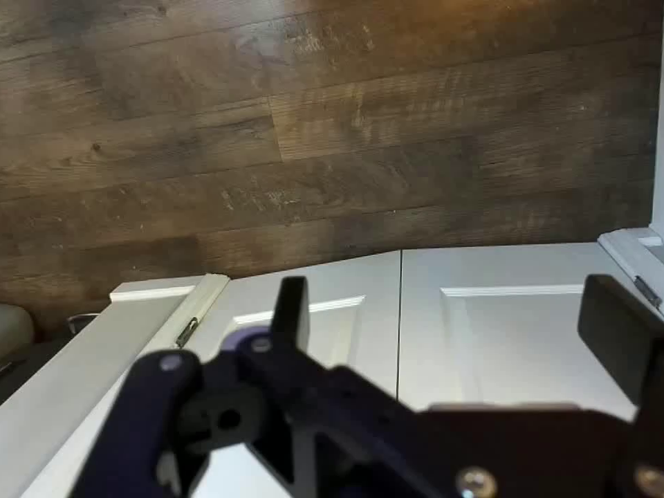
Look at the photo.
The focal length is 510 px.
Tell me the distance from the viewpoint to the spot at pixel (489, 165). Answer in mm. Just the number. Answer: 1131
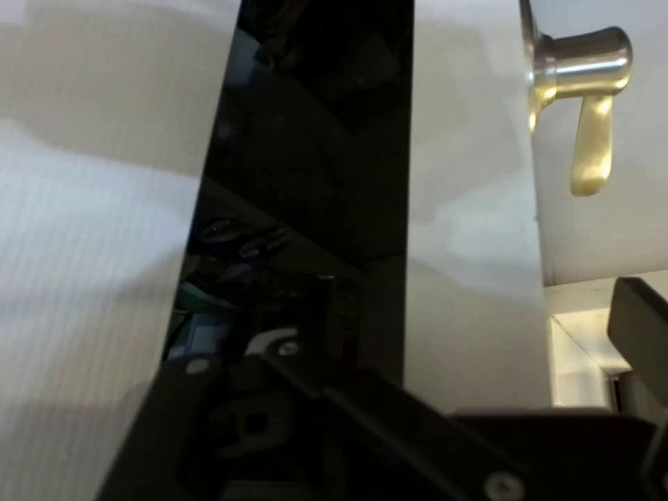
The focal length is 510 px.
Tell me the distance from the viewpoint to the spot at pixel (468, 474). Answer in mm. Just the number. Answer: 70
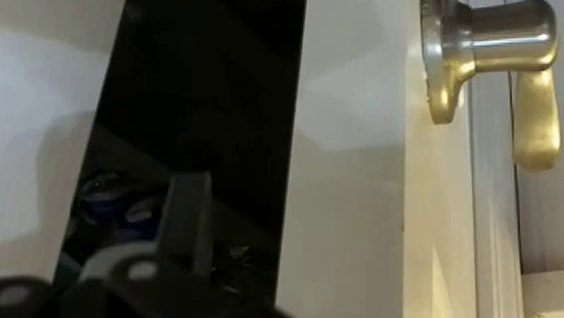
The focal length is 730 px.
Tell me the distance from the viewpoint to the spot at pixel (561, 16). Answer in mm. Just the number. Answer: 847
